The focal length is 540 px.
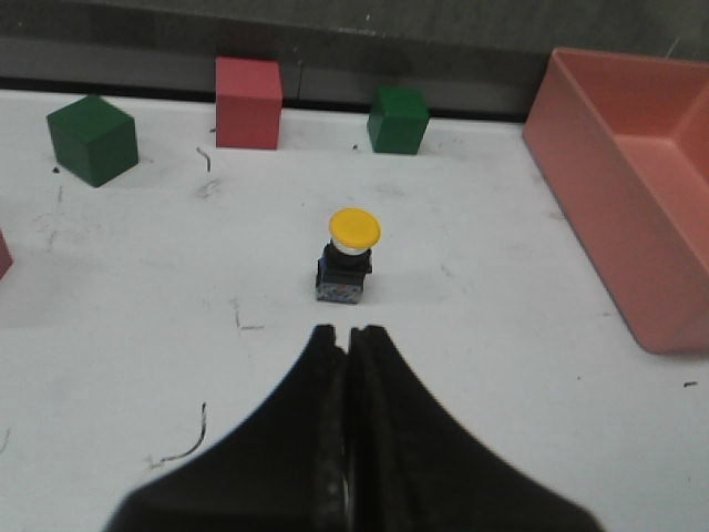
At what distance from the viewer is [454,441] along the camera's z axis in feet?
0.247

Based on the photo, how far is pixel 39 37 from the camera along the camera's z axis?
1.627 ft

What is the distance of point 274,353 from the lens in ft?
1.287

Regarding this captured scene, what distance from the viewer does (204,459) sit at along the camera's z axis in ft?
0.219

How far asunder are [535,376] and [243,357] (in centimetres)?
22.4

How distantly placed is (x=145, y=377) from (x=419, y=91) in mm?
383

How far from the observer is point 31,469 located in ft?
1.016

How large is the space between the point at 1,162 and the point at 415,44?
0.396 meters

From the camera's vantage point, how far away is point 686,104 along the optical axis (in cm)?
66.2

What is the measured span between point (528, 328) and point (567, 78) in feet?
0.856

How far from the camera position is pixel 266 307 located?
418 millimetres

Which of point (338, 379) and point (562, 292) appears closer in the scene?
point (338, 379)

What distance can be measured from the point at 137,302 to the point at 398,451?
0.366m

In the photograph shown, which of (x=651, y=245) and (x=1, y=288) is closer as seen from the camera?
(x=1, y=288)

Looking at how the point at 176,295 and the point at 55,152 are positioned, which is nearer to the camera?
the point at 176,295

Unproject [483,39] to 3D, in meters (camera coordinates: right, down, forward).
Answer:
(0.135, -0.213, 0.577)

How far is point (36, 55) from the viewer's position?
512mm

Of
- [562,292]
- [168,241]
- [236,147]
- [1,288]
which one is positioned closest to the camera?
[1,288]

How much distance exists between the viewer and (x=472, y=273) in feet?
1.595

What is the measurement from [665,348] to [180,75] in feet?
1.683

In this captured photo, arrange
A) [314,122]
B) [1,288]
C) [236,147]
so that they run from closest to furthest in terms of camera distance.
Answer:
[1,288] < [236,147] < [314,122]

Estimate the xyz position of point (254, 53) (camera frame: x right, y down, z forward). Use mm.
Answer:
(-100, -186, 540)

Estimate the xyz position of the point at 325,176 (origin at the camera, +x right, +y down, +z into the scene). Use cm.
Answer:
(-3.0, -6.4, 53.4)
